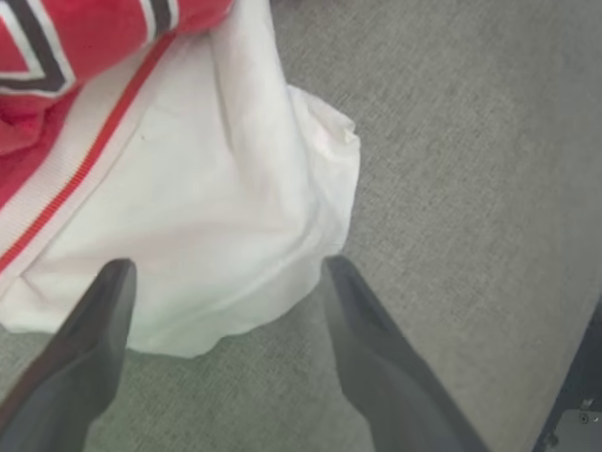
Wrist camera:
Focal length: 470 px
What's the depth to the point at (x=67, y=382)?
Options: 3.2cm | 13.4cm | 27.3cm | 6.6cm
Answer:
6.6cm
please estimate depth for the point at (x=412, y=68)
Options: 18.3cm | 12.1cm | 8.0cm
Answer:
18.3cm
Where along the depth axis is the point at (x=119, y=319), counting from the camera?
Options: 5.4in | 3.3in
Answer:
3.3in
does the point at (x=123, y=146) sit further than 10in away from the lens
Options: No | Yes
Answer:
No
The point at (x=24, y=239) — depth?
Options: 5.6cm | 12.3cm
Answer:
12.3cm
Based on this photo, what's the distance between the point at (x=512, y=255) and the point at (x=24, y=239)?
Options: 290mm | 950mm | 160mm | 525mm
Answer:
160mm
